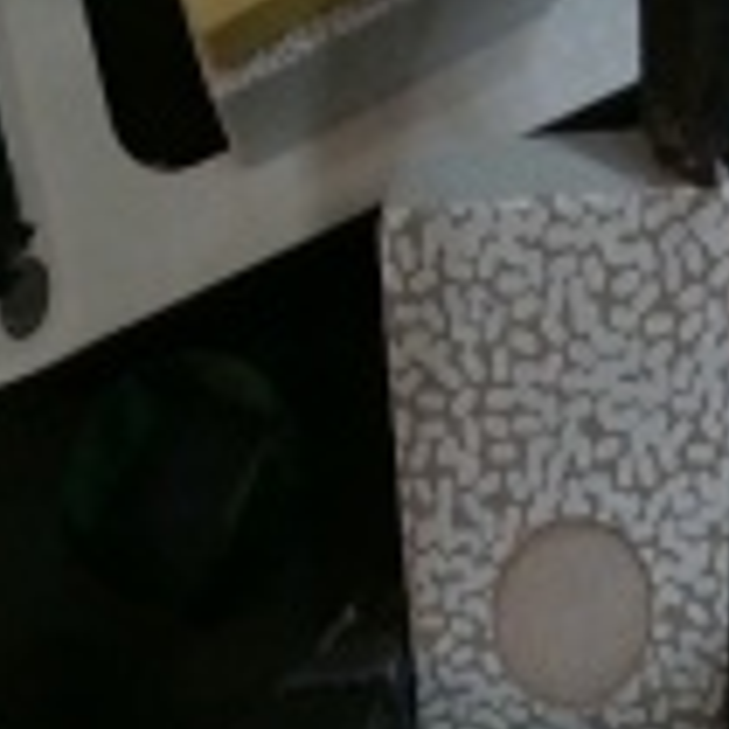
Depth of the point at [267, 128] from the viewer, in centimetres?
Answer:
22.2 centimetres
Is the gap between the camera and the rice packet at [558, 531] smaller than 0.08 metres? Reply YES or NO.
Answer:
NO
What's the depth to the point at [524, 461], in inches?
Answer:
4.5 inches
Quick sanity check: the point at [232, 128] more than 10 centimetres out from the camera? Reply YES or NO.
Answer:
YES
